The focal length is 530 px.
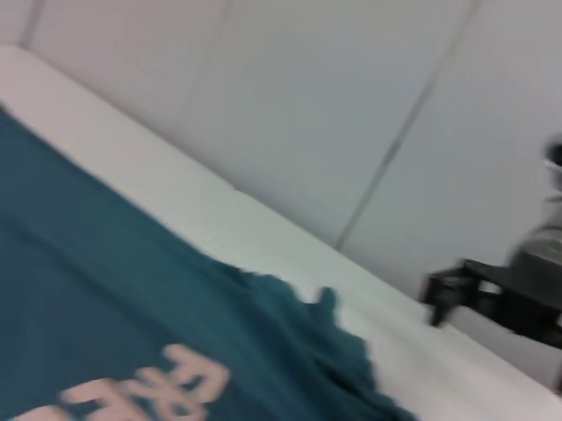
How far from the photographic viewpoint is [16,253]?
396mm

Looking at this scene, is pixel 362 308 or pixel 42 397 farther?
pixel 362 308

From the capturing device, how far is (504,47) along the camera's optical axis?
0.80 m

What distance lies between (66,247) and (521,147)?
2.153ft

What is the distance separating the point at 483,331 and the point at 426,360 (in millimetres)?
258

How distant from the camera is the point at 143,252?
0.51 m

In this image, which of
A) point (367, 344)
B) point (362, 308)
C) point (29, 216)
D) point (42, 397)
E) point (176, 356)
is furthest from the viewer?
point (362, 308)

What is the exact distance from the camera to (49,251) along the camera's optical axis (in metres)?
0.42

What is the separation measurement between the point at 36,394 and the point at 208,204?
19.45 inches

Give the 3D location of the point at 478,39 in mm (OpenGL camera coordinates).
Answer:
(304, 263, -810)

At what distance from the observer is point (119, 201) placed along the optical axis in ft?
1.94

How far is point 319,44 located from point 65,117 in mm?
425

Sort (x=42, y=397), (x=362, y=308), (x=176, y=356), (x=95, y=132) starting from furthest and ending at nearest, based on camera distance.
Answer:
(x=95, y=132) > (x=362, y=308) > (x=176, y=356) > (x=42, y=397)

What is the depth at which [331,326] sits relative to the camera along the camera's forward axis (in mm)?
534

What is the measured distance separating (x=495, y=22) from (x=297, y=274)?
0.48 meters

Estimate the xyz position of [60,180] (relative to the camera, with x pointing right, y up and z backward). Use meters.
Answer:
(-0.226, 0.036, -0.567)

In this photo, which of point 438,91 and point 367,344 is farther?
point 438,91

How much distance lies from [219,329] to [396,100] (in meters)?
0.56

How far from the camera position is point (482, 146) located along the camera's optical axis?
0.82 metres

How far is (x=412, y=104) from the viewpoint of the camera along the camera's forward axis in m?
0.85

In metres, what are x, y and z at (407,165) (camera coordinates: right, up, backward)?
(0.212, 0.079, -0.864)

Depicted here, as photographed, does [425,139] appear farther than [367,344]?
Yes

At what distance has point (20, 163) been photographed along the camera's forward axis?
553 mm
